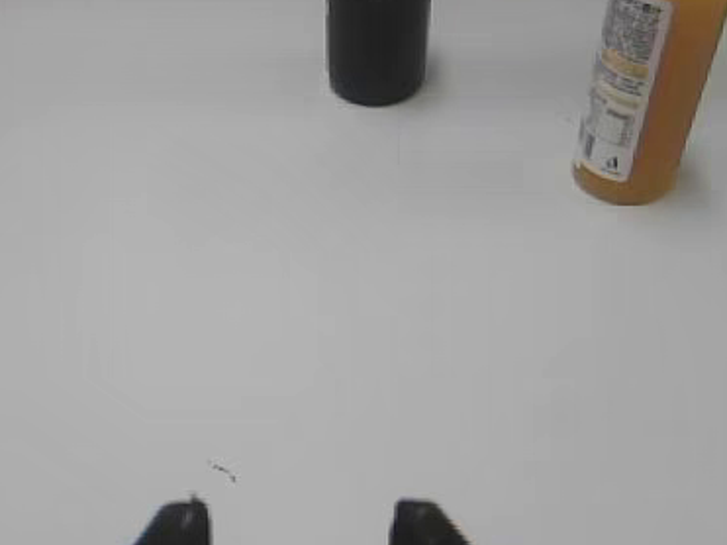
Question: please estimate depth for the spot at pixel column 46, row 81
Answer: 0.608 m

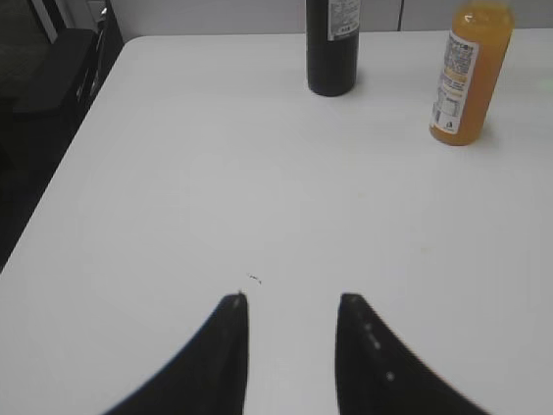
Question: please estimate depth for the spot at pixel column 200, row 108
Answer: 0.577 m

